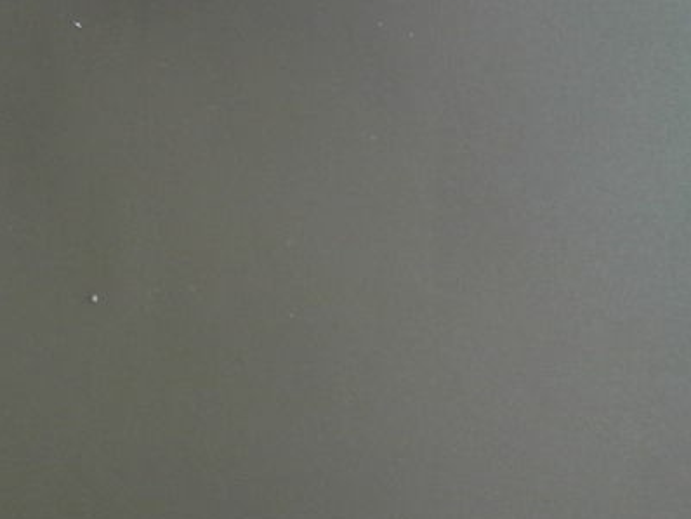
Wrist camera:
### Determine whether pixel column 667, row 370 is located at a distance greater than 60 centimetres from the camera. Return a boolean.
False

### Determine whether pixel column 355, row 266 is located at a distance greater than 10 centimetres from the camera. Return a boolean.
True

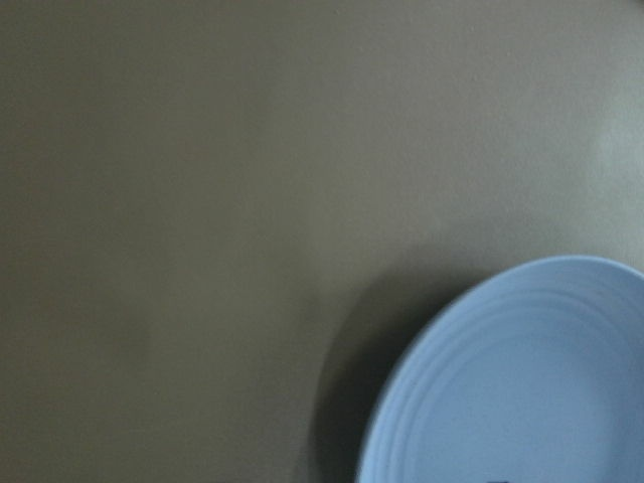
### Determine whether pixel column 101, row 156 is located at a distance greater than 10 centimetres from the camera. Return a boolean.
True

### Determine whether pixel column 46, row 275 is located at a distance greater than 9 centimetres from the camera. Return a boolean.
True

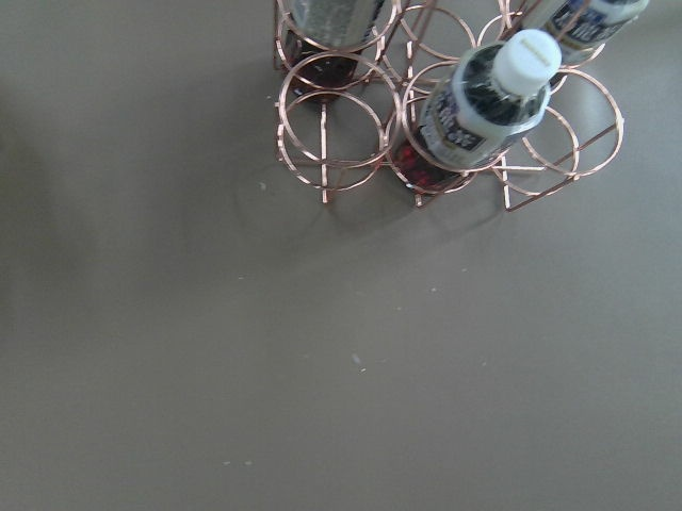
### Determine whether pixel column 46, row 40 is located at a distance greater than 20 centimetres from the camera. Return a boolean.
True

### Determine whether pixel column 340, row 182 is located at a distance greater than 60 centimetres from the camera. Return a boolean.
False

